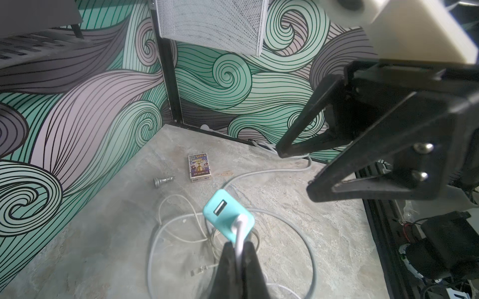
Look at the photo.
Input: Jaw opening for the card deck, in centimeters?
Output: 5.7 centimetres
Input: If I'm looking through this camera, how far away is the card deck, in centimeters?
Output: 49.8 centimetres
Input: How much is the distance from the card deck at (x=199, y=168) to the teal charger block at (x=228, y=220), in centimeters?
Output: 38.3 centimetres
